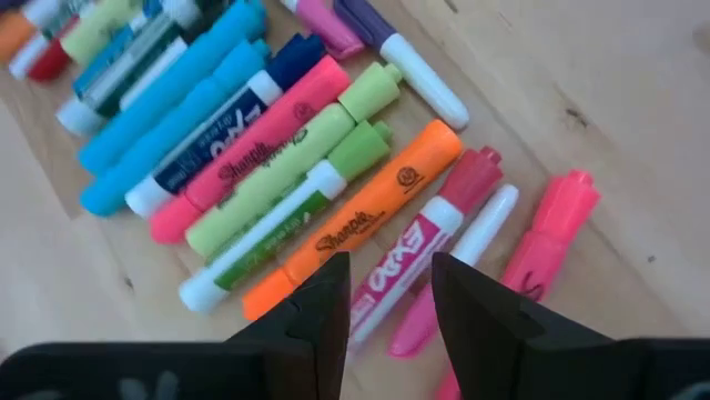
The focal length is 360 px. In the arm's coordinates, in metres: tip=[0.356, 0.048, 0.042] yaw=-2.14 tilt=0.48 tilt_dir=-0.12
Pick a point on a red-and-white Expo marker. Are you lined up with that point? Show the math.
Red-and-white Expo marker: pixel (401, 261)
Spot straight below the gripper: (403, 253)
Gap right in the picture ≈ -0.001 m
Gap up in the picture ≈ -0.003 m
Picture right, in the arm's axes = (cos(yaw), sin(yaw)) = (cos(-2.14), sin(-2.14)) = (-0.539, -0.842)
Picture up, in the arm's axes = (-sin(yaw), cos(yaw)) = (0.842, -0.539)
Move = gap right · picture right + gap up · picture up = -0.001 · (-0.539, -0.842) + (-0.003) · (0.842, -0.539) = (-0.002, 0.002) m
Goal = tip + move = (0.356, 0.048) + (-0.002, 0.002) = (0.354, 0.050) m
Distance to move = √((-0.002)² + 0.002²) = 0.003 m
Lined up (within 0.02 m)? 0.003 < 0.02, so yes
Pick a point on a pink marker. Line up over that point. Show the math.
Pink marker: pixel (555, 222)
Spot straight below the gripper: (403, 253)
Gap right in the picture ≈ 0.058 m
Gap up in the picture ≈ 0.012 m
Picture right, in the arm's axes = (cos(yaw), sin(yaw)) = (cos(-2.14), sin(-2.14)) = (-0.539, -0.842)
Picture up, in the arm's axes = (-sin(yaw), cos(yaw)) = (0.842, -0.539)
Move = gap right · picture right + gap up · picture up = 0.058 · (-0.539, -0.842) + 0.012 · (0.842, -0.539) = (-0.021, -0.055) m
Goal = tip + move = (0.356, 0.048) + (-0.021, -0.055) = (0.335, -0.007) m
Distance to move = √((-0.021)² + (-0.055)²) = 0.059 m
Already lined up (within 0.02 m)? 0.059 ≥ 0.02, so no
